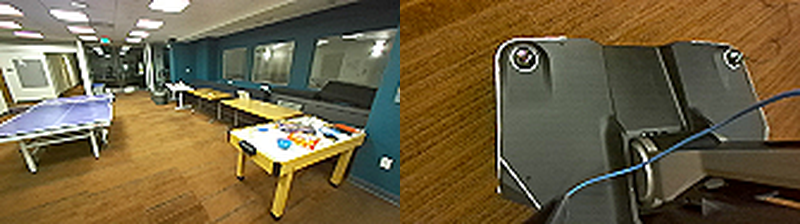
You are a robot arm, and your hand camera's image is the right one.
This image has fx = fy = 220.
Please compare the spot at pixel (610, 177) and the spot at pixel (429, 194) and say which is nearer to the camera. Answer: The spot at pixel (610, 177)
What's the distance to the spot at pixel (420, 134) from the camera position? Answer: 61.4 centimeters
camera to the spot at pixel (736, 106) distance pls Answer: 56.3 centimeters
